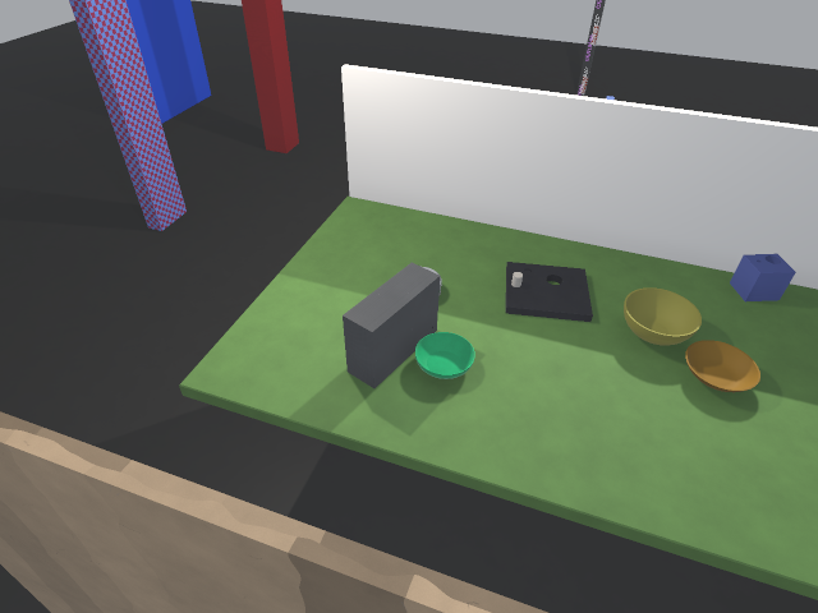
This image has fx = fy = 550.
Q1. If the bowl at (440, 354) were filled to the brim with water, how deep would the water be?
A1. 2.7cm.

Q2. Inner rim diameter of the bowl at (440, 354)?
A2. 10.1cm.

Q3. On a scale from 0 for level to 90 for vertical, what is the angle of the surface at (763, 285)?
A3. 90°.

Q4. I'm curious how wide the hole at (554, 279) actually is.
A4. 3.4cm.

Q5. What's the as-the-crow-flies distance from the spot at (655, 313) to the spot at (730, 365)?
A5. 15.9cm.

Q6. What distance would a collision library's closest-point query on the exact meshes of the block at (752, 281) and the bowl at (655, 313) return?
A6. 16.8cm.

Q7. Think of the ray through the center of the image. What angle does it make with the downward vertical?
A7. 49°.

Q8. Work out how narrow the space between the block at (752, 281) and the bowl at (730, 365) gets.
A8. 19.0cm.

